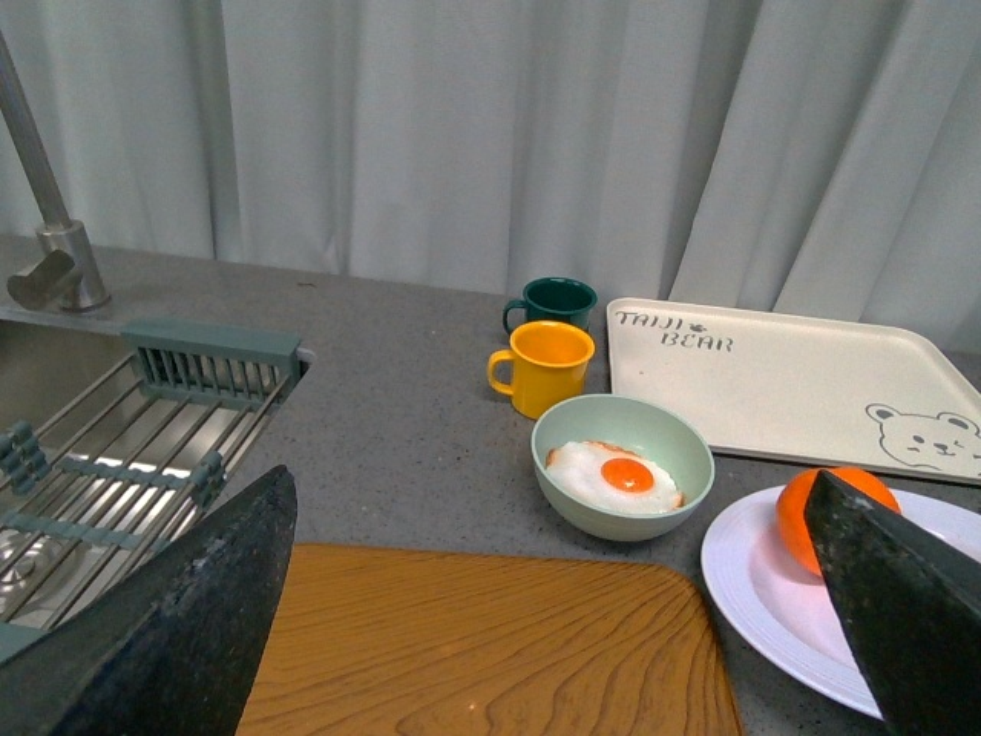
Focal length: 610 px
Estimate the left/right move needed to align the gripper with the wooden board at 393,640.
A: 7 cm to the right
B: 7 cm to the left
Answer: B
Estimate the left/right move needed to align the gripper with the plate at 777,606.
A: 17 cm to the right
B: 17 cm to the left
Answer: A
Report the distance the wooden board at 393,640 lies ahead of the fingertips along the gripper's heading.
A: 8 cm
B: 16 cm
Answer: B
How far forward of the tool tip is the plate at 777,606, along the tool axis?
A: 30 cm
B: 82 cm
C: 18 cm
D: 50 cm
Answer: C
